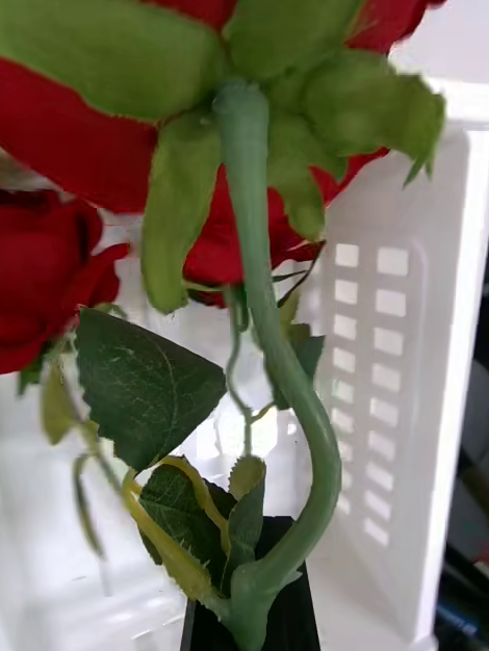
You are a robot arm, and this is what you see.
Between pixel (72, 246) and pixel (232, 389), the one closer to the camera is pixel (72, 246).
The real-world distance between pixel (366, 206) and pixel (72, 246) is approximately 17.1 centimetres.
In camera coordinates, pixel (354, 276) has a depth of 27.2 centimetres.
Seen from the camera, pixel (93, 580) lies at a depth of 28.5 centimetres.
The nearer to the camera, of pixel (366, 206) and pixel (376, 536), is pixel (366, 206).
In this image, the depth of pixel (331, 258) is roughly 28.8 centimetres.
